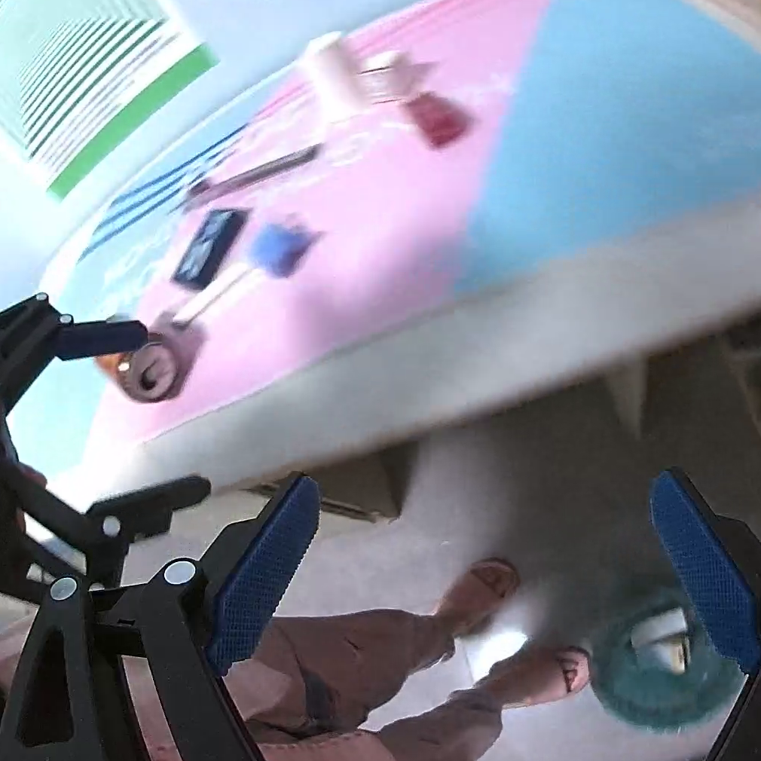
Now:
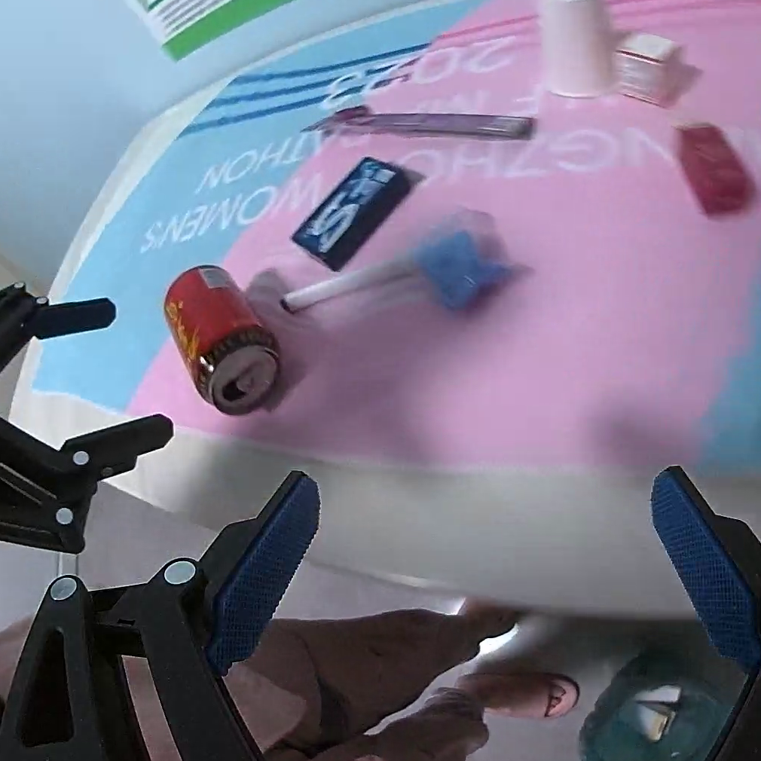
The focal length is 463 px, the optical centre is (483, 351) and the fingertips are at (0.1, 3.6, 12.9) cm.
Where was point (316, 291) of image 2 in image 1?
[193, 306]
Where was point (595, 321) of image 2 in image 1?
[369, 242]
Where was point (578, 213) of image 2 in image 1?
[351, 187]
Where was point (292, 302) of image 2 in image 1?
[179, 320]
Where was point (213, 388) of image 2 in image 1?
[132, 383]
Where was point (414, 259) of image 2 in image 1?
[251, 259]
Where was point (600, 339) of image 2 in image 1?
[374, 251]
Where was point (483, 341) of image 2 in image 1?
[302, 287]
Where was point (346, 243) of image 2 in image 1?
[208, 268]
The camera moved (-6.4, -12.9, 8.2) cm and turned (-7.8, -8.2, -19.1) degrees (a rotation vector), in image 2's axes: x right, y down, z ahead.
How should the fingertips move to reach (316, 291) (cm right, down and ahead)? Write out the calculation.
Match in image 1: (193, 306)
Lens distortion: too large to triangulate
Depth by eye ~ 31.0 cm
Right of the camera ~ -11.8 cm
Down from the camera ~ -4.2 cm
Offset = (right, down, depth) - fingertips = (-11.8, -4.2, 31.0) - (0.1, 3.6, 12.9) = (-11.9, -7.8, 18.1) cm
Would closing now pinch that exact spot? no
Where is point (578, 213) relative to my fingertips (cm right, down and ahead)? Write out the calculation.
Match in image 1: (351, 187)
Lens distortion: too large to triangulate
Depth by eye ~ 28.5 cm
Right of the camera ~ 6.1 cm
Down from the camera ~ -8.9 cm
Offset = (right, down, depth) - fingertips = (6.1, -8.9, 28.5) - (0.1, 3.6, 12.9) = (6.0, -12.5, 15.6) cm
Would closing now pinch that exact spot? no
